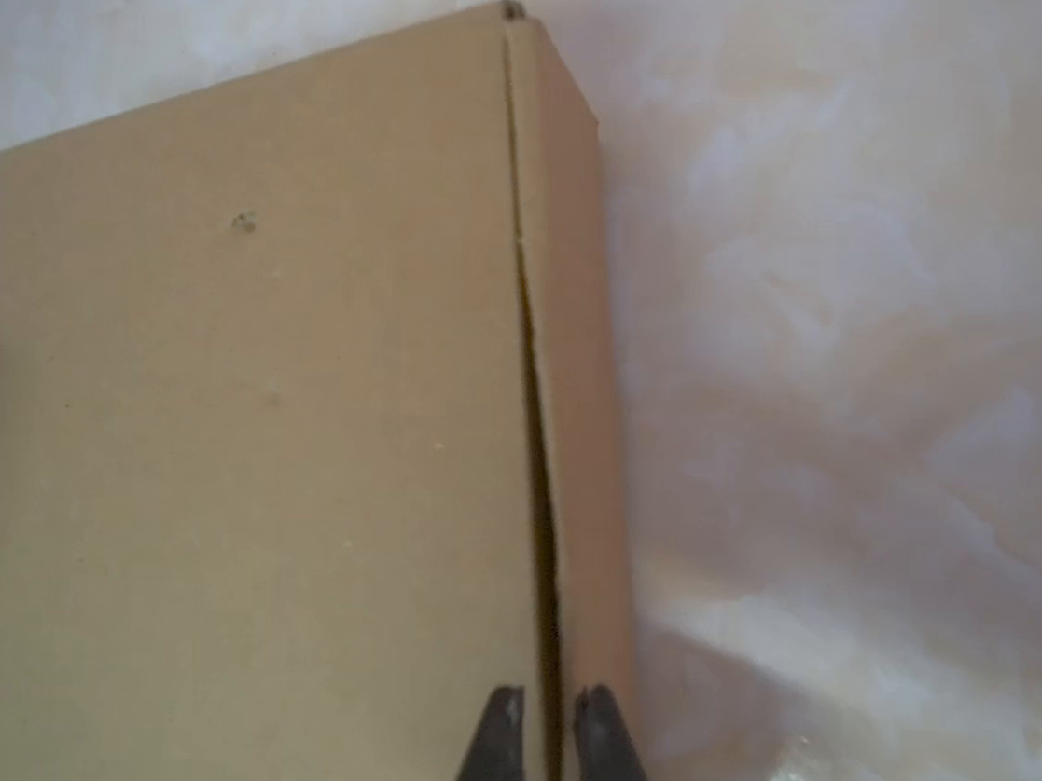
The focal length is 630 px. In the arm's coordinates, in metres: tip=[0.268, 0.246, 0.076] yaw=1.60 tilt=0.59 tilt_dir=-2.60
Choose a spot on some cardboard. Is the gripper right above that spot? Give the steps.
Cardboard: at (298, 404)
Going straight down, the gripper lands at: (574, 666)
Gap right in the picture ≈ -0.057 m
Gap up in the picture ≈ 0.045 m
Picture right, in the arm's axes = (cos(yaw), sin(yaw)) = (cos(1.60), sin(1.60)) = (-0.029, 1.000)
Picture up, in the arm's axes = (-sin(yaw), cos(yaw)) = (-1.000, -0.029)
Move = gap right × picture right + gap up × picture up = -0.057 × (-0.029, 1.000) + 0.045 × (-1.000, -0.029) = (-0.043, -0.058) m
New position = tip + move = (0.268, 0.246) + (-0.043, -0.058) = (0.225, 0.188) m
Distance to move = √((-0.043)² + (-0.058)²) = 0.072 m
Lined up (within 0.02 m)? 0.072 ≥ 0.02, so no
